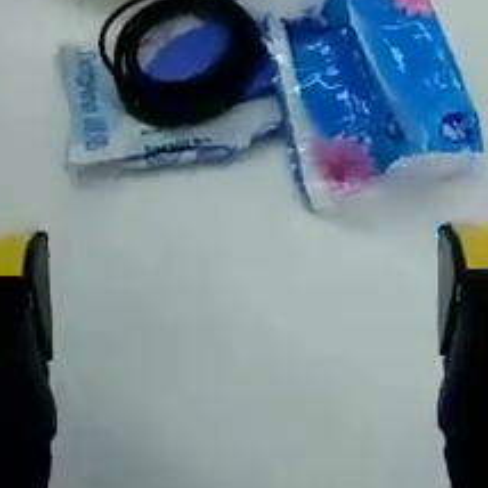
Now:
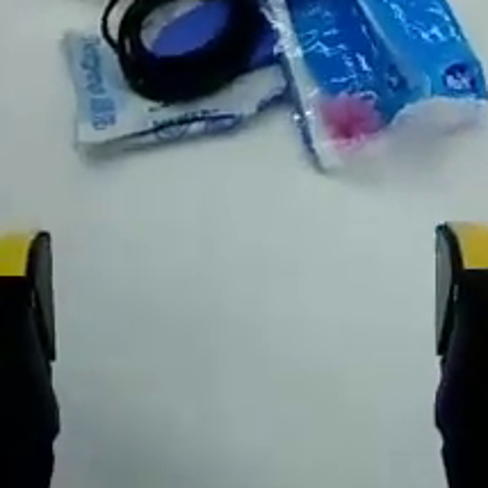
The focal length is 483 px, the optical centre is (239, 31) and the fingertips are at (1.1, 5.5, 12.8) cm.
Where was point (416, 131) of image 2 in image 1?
[410, 179]
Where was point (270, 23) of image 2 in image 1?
[269, 54]
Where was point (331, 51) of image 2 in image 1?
[330, 89]
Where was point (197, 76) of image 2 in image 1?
[193, 102]
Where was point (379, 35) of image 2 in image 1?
[378, 80]
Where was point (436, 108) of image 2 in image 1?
[430, 161]
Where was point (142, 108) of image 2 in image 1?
[135, 130]
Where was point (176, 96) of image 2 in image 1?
[171, 122]
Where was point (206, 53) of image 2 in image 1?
[204, 80]
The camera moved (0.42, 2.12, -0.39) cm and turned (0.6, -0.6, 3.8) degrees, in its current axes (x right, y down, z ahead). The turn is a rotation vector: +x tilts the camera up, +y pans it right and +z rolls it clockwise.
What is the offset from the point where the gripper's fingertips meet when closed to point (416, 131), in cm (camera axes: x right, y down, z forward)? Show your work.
In image 1: (410, 179)
Lens distortion: too large to triangulate
Depth ~ 24.7 cm
Right of the camera ~ 9.7 cm
Down from the camera ~ 5.4 cm
Offset = (right, down, depth) - fingertips = (9.7, 5.4, 24.7) - (1.1, 5.5, 12.8) = (8.6, -0.1, 11.9) cm
Is that point where the fingertips would close? no
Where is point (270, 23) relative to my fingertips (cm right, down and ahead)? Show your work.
In image 1: (269, 54)
Lens distortion: small
Corrected for the turn = (269, 54) rotated by (-0.6, 0.6, -3.8) degrees = (276, 57)
Disparity in y = 57 - 23 = 34 px
Pixels from centre = 57 - 31 = 26 px
Depth = (focal length * move down - pixels from centre * move ahead) / disparity = (483 * 2.12 - 26 * (-0.39)) / 34 = (1023.96 - (-10.14)) / 34 = 1034.1 / 34 = 30.4 cm
Right of the camera = (x - centre x) * depth / focal length = (270 - 239) * 30.4 / 483 = 2.0 cm
Down from the camera = (y - centre y) * depth / focal length = (23 - 31) * 30.4 / 483 = -0.5 cm
Offset = (right, down, depth) - fingertips = (2.0, -0.5, 30.4) - (1.1, 5.5, 12.8) = (0.9, -6.0, 17.6) cm
Is that point where the fingertips would close? no
